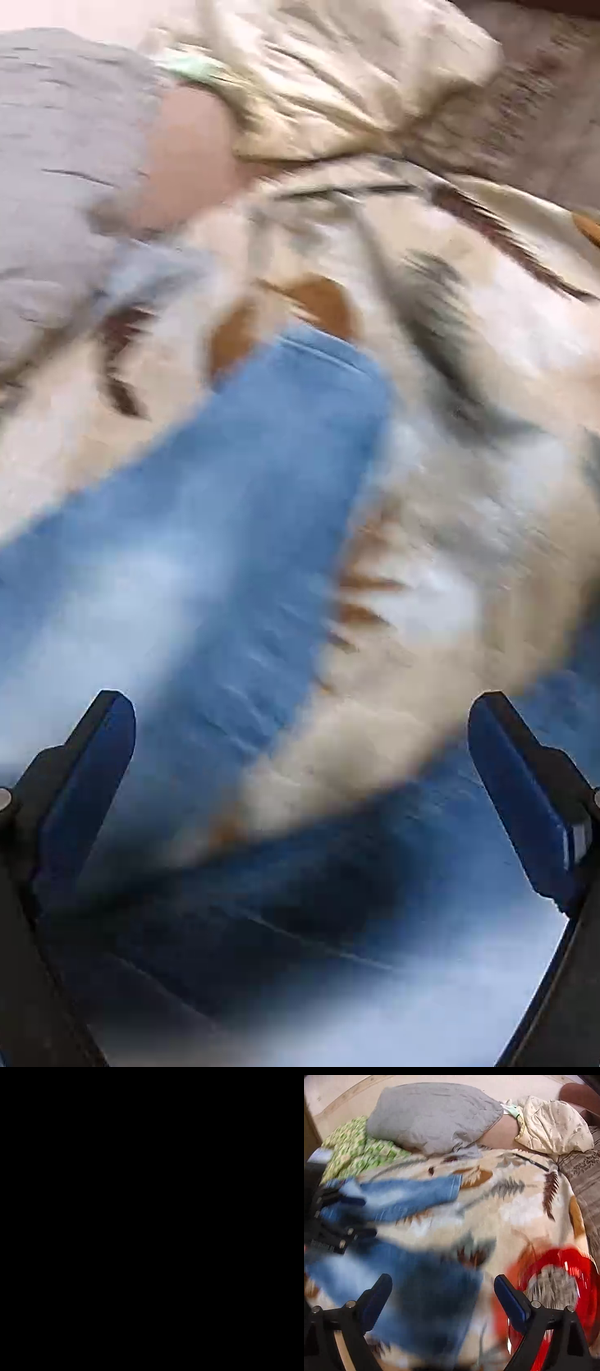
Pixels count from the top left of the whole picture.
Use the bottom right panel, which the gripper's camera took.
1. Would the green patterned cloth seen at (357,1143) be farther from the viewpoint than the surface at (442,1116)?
yes
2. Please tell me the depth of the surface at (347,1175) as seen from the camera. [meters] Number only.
0.456
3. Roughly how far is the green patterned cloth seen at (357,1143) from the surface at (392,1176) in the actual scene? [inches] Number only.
12.0
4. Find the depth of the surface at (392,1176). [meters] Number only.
0.414
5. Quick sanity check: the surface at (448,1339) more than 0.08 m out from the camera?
yes
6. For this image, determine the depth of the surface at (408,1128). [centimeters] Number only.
40.7
